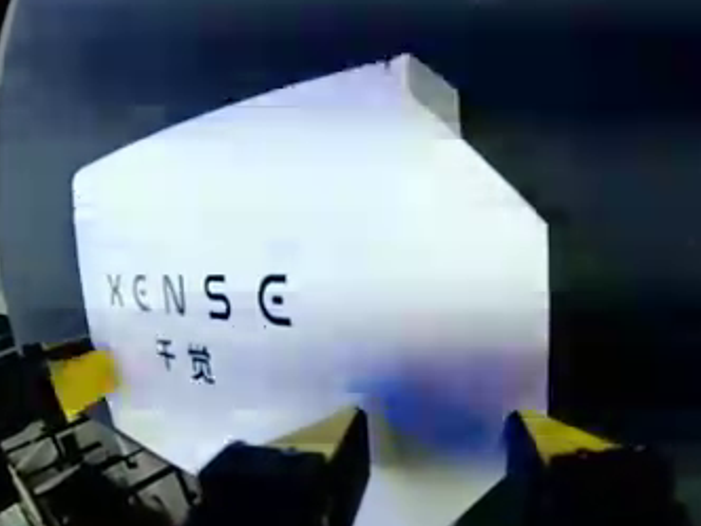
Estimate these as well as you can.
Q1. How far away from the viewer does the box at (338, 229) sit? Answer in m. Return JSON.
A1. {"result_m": 0.118}

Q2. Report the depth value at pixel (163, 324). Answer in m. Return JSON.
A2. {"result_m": 0.165}

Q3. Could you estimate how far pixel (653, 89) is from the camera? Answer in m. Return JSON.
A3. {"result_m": 0.101}

